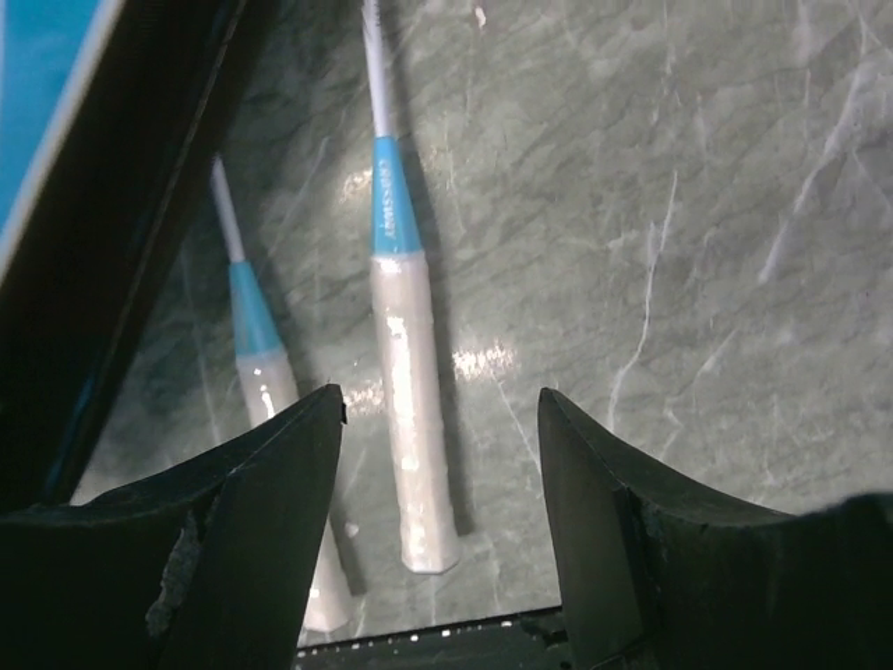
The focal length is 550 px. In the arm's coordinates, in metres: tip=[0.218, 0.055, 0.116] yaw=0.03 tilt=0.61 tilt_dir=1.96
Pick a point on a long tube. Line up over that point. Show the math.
Long tube: pixel (401, 285)
Spot straight below the gripper: (506, 301)
Error right in the image: about -0.042 m
Error up in the image: about 0.010 m
Image right, in the arm's axes = (cos(yaw), sin(yaw)) = (cos(0.03), sin(0.03)) = (1.000, 0.030)
Image up, in the arm's axes = (-sin(yaw), cos(yaw)) = (-0.030, 1.000)
Move = error right * image right + error up * image up = -0.042 * (1.000, 0.030) + 0.010 * (-0.030, 1.000) = (-0.042, 0.009) m
Goal = tip + move = (0.218, 0.055) + (-0.042, 0.009) = (0.176, 0.064) m
Length of the move = sqrt((-0.042)^2 + 0.009^2) = 0.043 m
Lined up to begin with (within 0.02 m)? 0.043 >= 0.02, so no
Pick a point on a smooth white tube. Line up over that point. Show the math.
Smooth white tube: pixel (265, 373)
Spot straight below the gripper: (506, 301)
Error right in the image: about -0.112 m
Error up in the image: about -0.037 m
Image right, in the arm's axes = (cos(yaw), sin(yaw)) = (cos(0.03), sin(0.03)) = (1.000, 0.030)
Image up, in the arm's axes = (-sin(yaw), cos(yaw)) = (-0.030, 1.000)
Move = error right * image right + error up * image up = -0.112 * (1.000, 0.030) + (-0.037) * (-0.030, 1.000) = (-0.111, -0.040) m
Goal = tip + move = (0.218, 0.055) + (-0.111, -0.040) = (0.107, 0.015) m
Length of the move = sqrt((-0.111)^2 + (-0.040)^2) = 0.118 m
Lined up to begin with (within 0.02 m)? 0.118 >= 0.02, so no
